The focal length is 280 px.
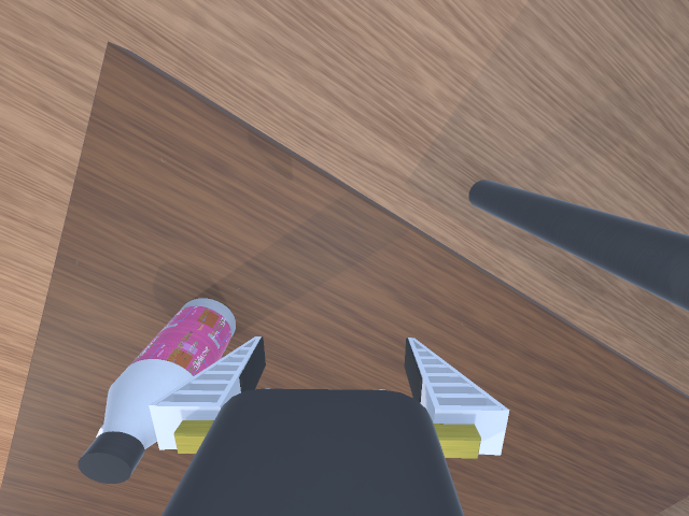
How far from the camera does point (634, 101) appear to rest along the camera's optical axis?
827 mm

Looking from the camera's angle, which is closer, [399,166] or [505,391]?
[505,391]

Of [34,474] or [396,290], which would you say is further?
[34,474]

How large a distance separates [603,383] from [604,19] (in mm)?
955

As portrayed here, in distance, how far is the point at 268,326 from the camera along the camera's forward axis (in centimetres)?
31.0

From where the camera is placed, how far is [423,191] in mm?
915

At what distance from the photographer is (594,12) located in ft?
2.435

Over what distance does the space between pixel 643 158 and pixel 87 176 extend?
135.6 cm

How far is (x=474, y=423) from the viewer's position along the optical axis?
3.63 inches

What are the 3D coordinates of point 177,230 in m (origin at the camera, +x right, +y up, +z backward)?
(-0.157, 0.026, -0.265)

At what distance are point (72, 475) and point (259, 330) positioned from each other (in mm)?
383

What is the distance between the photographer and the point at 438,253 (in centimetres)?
28.1

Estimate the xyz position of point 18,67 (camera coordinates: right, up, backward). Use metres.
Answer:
(-0.874, 0.513, -0.757)

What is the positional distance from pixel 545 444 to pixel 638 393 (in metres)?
0.136

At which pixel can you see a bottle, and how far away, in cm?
[152, 380], 19.9 cm

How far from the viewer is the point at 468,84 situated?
2.622 ft

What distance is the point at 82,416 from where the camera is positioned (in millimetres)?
356

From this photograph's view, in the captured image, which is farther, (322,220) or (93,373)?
(93,373)
